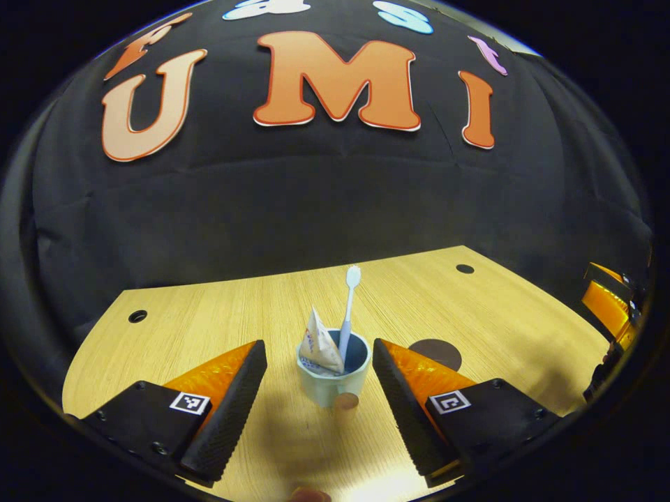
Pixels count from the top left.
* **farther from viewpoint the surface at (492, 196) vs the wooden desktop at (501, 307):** the surface at (492, 196)
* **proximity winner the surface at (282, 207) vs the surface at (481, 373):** the surface at (481, 373)
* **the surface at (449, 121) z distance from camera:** 45.6 cm
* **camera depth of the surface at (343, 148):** 45.1 cm
